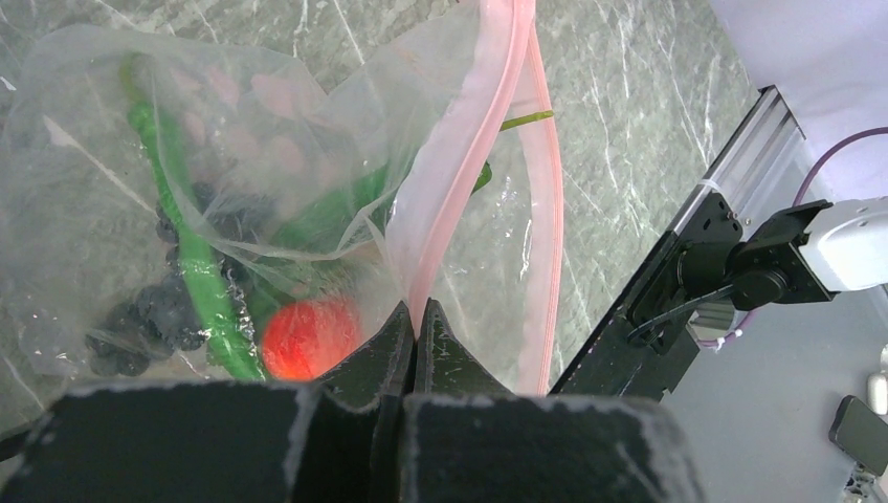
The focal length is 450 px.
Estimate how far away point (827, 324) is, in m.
0.635
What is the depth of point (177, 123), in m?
0.310
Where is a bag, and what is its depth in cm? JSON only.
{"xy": [236, 203], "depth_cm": 31.3}
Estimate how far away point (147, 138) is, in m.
0.304
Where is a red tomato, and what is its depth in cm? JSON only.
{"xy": [309, 340], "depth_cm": 25.8}
